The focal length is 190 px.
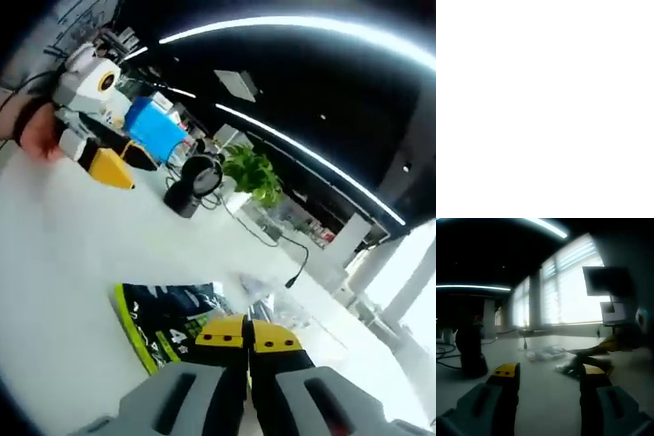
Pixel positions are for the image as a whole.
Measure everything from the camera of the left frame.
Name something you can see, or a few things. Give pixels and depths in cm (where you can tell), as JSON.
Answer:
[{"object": "green plant", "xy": [255, 178], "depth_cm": 83.4}, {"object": "blue box", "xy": [155, 129], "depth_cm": 59.3}, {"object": "white table", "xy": [56, 274]}]

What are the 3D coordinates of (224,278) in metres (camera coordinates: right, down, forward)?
(0.008, 0.099, 0.307)

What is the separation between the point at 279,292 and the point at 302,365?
37.6cm

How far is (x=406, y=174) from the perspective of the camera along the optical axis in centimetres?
175.6

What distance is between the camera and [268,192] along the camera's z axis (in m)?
0.862

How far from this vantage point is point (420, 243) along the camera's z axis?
67.28 inches

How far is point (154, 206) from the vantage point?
356mm

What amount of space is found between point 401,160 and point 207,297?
3058 millimetres

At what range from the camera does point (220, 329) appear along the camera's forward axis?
0.291ft

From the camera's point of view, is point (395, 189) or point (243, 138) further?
point (243, 138)

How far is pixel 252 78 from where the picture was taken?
9.994 feet

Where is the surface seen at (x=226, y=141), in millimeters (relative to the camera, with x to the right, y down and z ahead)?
(158, -2271, 5412)

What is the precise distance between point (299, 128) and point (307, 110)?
0.698 meters

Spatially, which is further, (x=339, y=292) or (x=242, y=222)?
(x=339, y=292)

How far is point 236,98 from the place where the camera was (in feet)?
13.758

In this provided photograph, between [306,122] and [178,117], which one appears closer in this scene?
[178,117]

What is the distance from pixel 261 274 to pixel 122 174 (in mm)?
395

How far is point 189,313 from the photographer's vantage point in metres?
0.176
